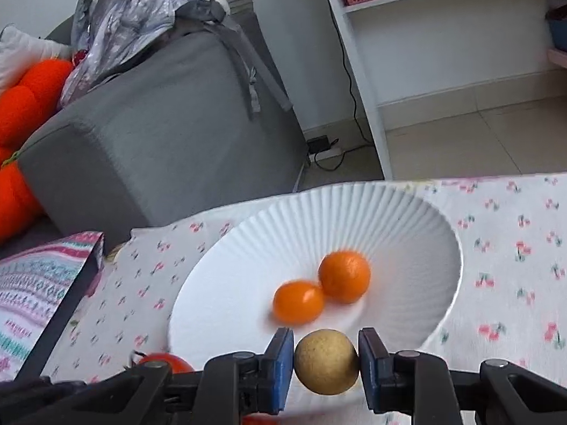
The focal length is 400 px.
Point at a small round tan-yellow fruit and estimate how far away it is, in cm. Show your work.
Location: (327, 362)
Endpoints: (326, 329), (326, 395)
Apparent size = 395 - 329 = 66 px
Actual size ≈ 2.4 cm
Distance = focal length · actual size / apparent size = 400 · 2.4 / 66 = 14.5 cm
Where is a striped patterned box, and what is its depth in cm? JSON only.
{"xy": [6, 288], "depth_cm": 39.1}
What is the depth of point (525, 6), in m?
0.967
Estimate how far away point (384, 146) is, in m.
0.925
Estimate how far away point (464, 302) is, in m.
0.260
